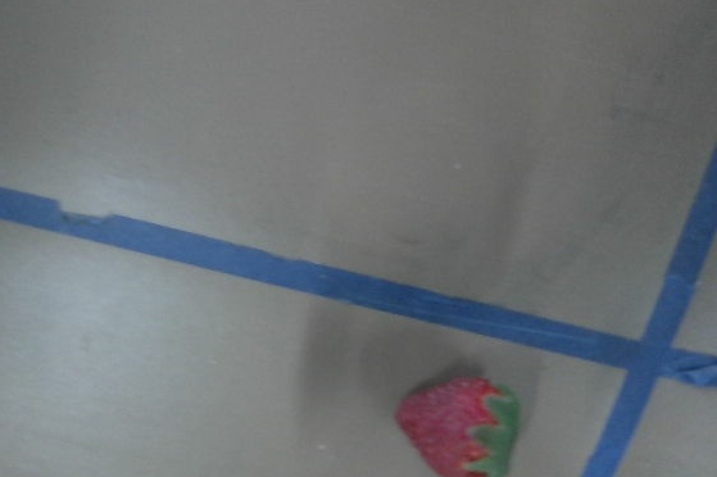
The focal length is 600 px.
Input: Hey, how wide's the strawberry near (458, 422) (centimeters)? Roughly is fine.
Output: 4
